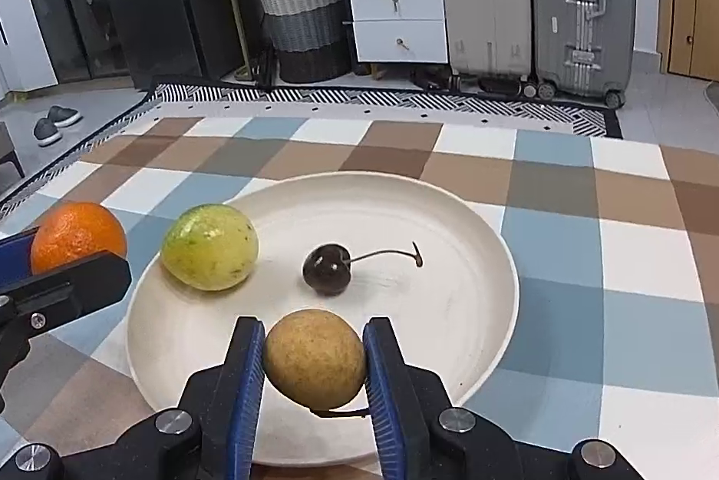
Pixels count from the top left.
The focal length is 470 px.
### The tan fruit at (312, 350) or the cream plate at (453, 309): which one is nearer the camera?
The tan fruit sits closer.

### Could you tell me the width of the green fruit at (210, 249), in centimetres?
5 cm, roughly.

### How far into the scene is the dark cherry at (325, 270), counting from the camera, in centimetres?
About 24 cm from the camera.

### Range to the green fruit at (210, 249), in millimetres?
Approximately 241 mm.

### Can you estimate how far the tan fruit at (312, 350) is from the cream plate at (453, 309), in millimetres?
141 mm

